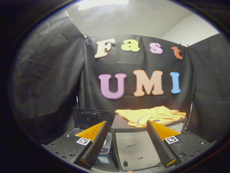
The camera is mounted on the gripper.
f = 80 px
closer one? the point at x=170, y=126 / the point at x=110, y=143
The point at x=170, y=126 is closest.
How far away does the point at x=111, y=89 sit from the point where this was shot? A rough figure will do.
About 81 centimetres.
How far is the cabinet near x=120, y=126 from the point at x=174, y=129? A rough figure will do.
roughly 26 centimetres
